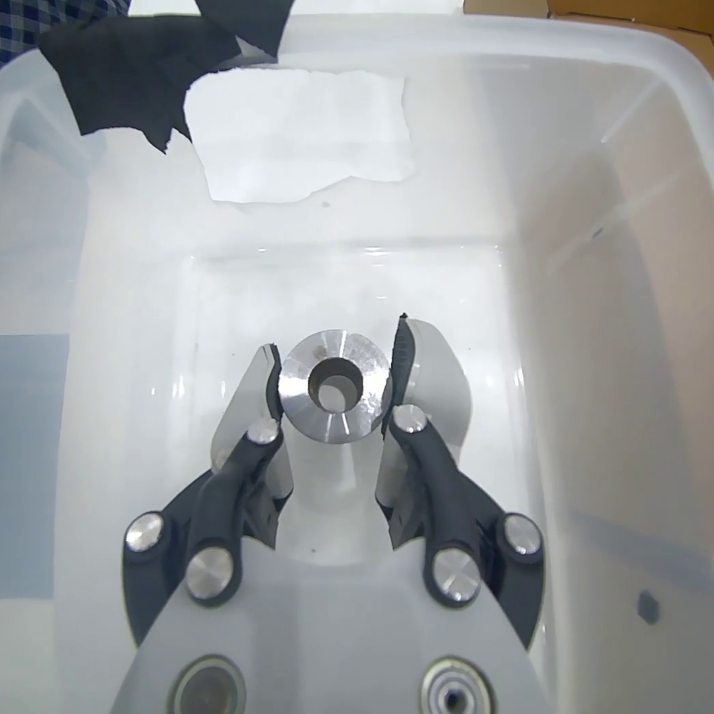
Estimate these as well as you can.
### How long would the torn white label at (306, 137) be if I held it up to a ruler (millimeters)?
70 mm

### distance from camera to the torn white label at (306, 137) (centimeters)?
10.6 cm

